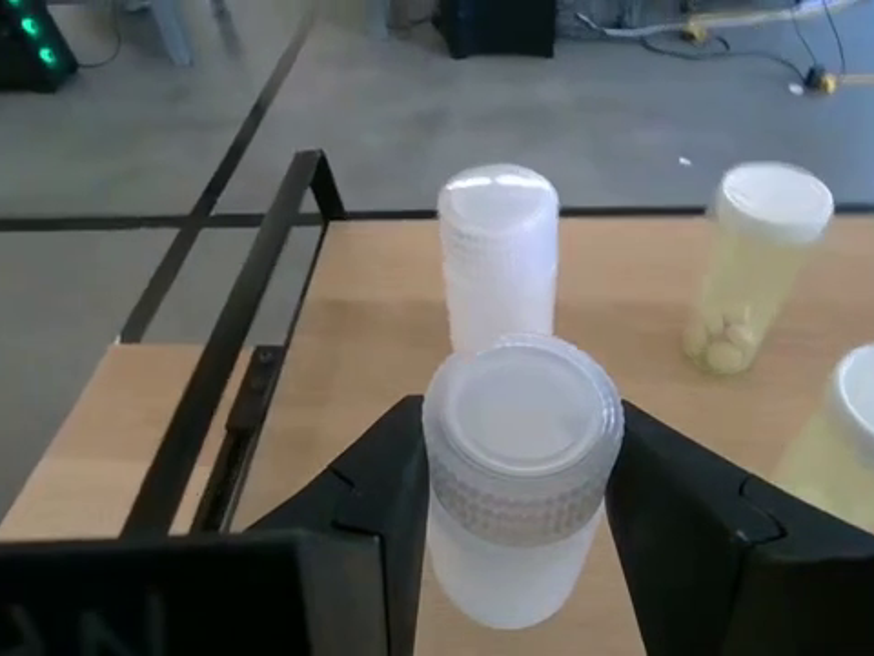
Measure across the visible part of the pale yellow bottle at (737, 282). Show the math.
Actual size ~ 6.4 cm
Edges: (699, 365), (791, 166)
Size in pixels = sqrt((791 - 699)**2 + (365 - 166)**2) = 219 px
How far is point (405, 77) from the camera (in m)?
2.512
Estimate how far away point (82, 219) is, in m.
1.970
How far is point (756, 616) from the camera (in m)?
0.062
